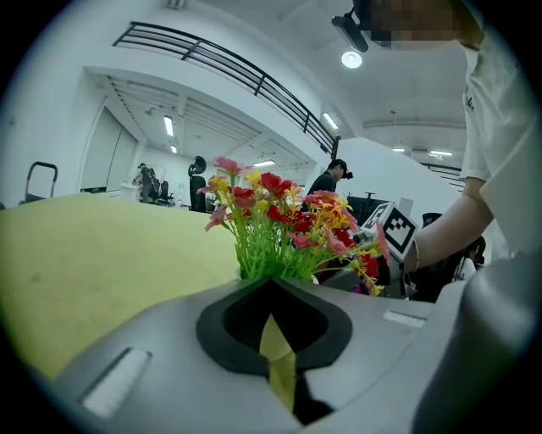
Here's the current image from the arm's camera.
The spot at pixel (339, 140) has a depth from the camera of 3.837 metres.
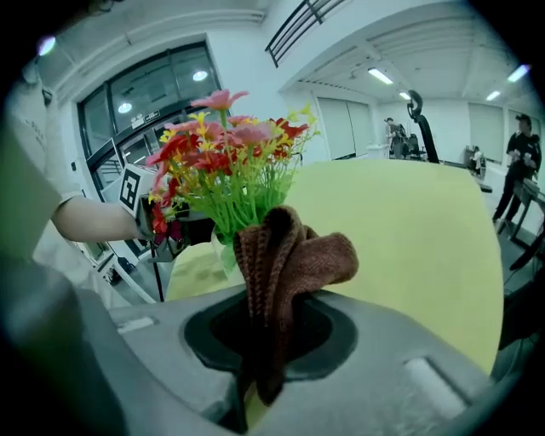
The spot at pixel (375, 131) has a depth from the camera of 4.022 metres.
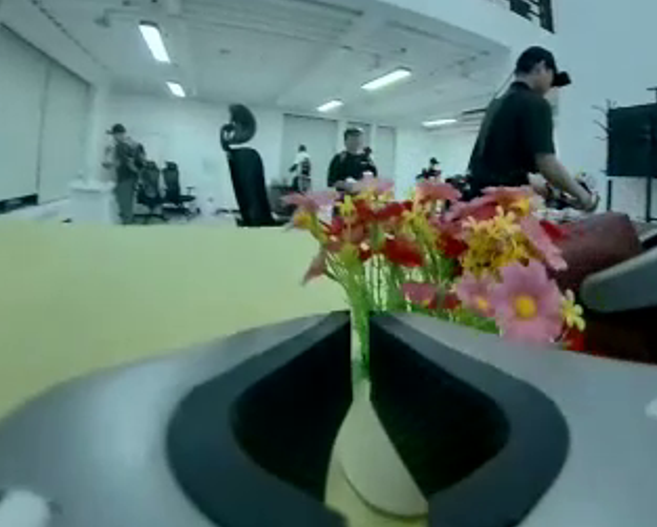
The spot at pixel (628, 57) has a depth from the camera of 1.967 metres.
